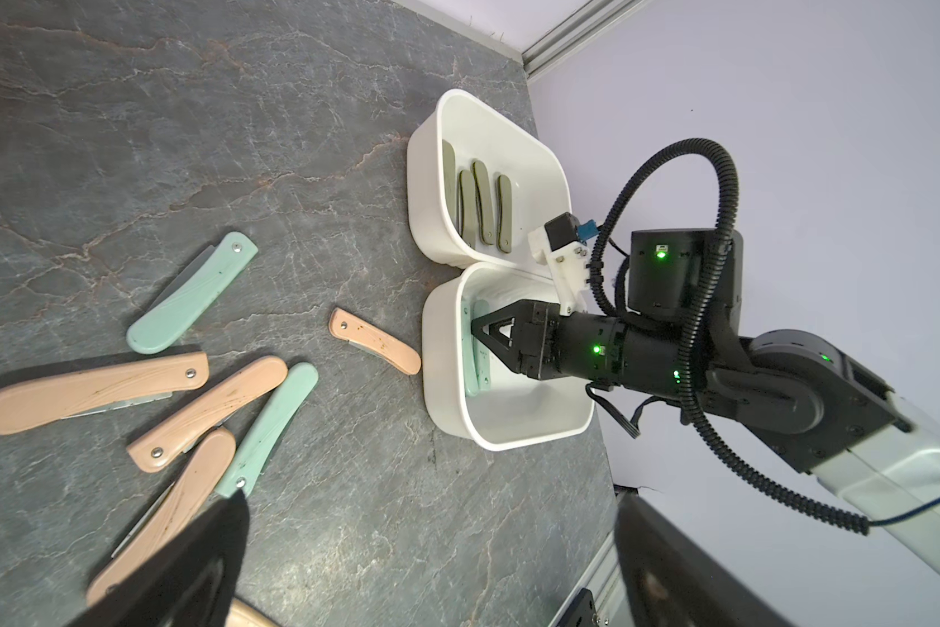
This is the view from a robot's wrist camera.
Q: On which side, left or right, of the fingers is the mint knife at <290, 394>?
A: left
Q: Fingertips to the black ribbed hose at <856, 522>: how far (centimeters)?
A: 26.1 cm
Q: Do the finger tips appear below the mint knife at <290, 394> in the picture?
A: yes
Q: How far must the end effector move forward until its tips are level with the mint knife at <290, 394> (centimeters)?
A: 16.0 cm
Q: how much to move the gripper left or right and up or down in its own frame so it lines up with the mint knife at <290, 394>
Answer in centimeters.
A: left 9.5 cm; down 9.2 cm
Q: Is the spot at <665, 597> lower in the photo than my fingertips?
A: yes
